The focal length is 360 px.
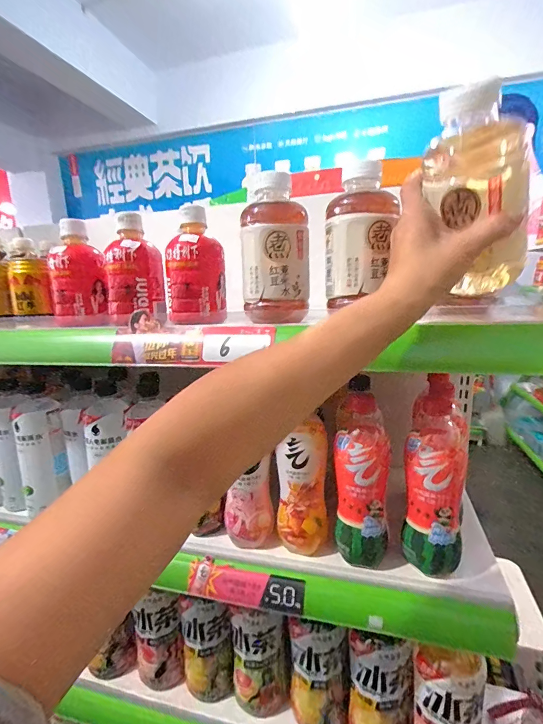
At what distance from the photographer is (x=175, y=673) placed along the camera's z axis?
2.030 feet

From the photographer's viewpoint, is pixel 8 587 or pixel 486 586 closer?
pixel 8 587

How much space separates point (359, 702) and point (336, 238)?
639 millimetres

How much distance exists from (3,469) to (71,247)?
40.8 cm

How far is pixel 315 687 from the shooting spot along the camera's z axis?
51.9 cm

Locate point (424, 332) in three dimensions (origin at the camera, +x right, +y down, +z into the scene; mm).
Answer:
(144, -28, 342)

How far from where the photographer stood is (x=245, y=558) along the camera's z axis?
464 millimetres

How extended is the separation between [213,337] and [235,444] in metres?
0.17

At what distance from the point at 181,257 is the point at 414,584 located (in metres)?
0.46

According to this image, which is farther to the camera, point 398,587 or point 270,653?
point 270,653

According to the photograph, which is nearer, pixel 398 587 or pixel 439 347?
pixel 439 347

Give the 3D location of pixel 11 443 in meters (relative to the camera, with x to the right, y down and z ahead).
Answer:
(-0.424, 0.134, 0.593)

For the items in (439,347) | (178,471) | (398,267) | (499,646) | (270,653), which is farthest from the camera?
(270,653)

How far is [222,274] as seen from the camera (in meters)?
0.44

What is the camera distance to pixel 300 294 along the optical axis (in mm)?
392

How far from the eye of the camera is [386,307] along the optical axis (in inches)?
10.67

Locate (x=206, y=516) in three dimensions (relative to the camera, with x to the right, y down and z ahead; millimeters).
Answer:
(-93, 221, 518)

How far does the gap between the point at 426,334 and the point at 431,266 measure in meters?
0.09

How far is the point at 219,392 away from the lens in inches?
10.10

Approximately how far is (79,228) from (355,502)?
50.8 centimetres

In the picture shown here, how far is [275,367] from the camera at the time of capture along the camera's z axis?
259 millimetres

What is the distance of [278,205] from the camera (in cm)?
39.3

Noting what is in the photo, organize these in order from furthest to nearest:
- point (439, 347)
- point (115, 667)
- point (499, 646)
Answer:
point (115, 667) → point (499, 646) → point (439, 347)
